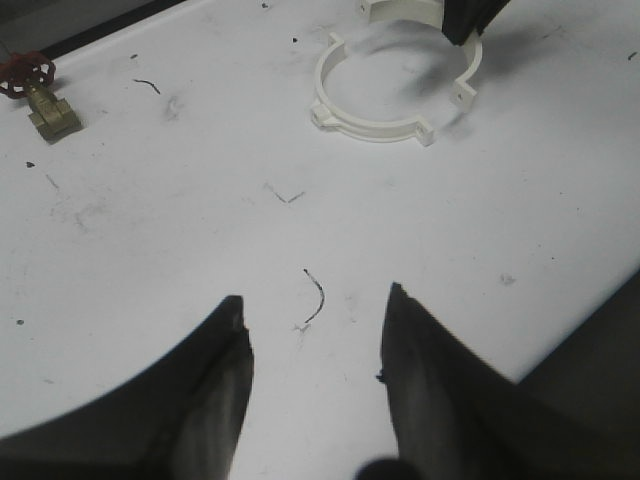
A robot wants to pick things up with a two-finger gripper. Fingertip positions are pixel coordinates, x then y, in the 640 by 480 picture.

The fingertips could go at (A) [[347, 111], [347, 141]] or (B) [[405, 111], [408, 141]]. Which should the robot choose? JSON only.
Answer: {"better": "A", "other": "off_balance"}

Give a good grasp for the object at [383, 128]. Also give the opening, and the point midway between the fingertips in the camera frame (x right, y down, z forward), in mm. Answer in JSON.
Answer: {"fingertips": [[305, 127], [343, 107]], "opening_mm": 41, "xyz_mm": [4, -89, 435]}

